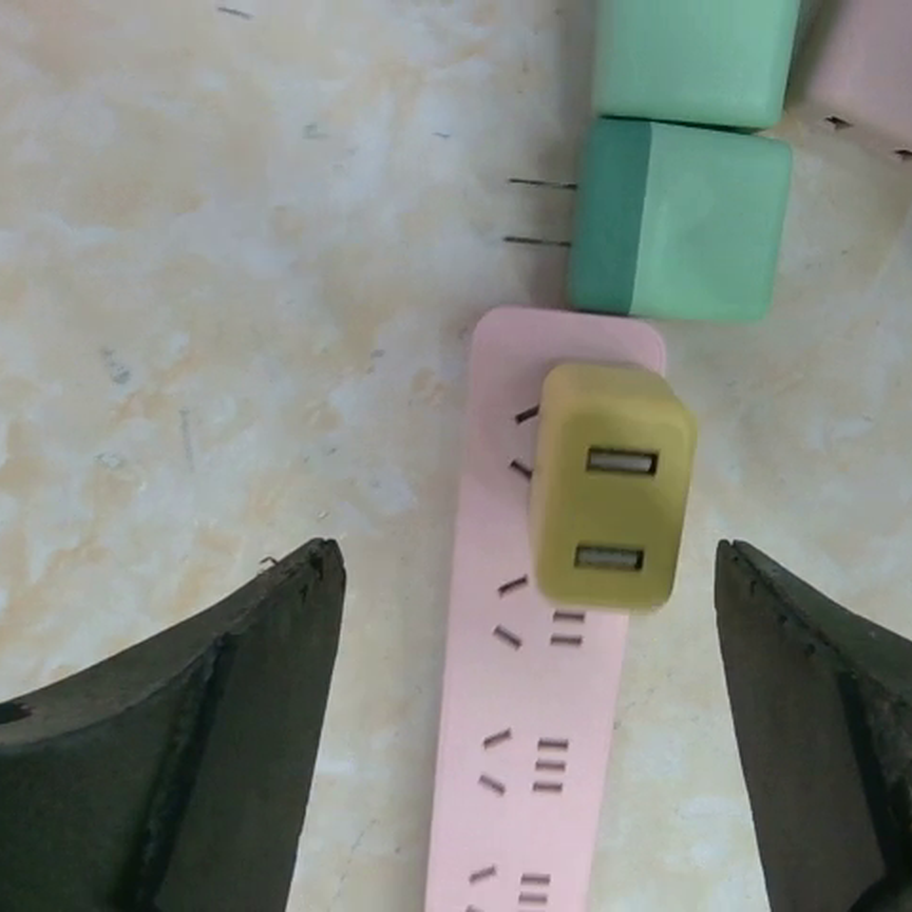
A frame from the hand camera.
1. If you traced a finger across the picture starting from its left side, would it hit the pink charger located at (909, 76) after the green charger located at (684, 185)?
Yes.
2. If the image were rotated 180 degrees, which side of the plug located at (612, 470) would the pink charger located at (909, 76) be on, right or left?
Left.
